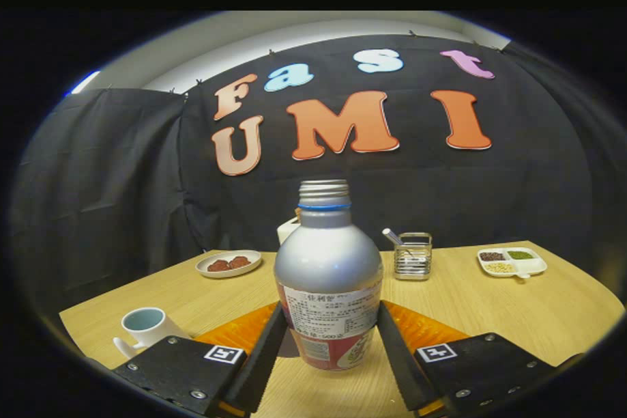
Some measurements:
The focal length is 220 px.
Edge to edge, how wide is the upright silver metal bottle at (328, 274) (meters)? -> The physical width of the upright silver metal bottle at (328, 274) comes out to 0.058 meters.
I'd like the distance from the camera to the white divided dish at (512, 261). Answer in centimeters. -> The distance between the lens and the white divided dish at (512, 261) is 37.5 centimeters.
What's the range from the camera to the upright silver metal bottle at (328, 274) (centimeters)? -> Relative to the camera, the upright silver metal bottle at (328, 274) sits at a depth of 10.5 centimeters.
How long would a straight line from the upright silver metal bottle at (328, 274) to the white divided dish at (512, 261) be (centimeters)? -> The straight-line distance between the upright silver metal bottle at (328, 274) and the white divided dish at (512, 261) is 50.6 centimeters.
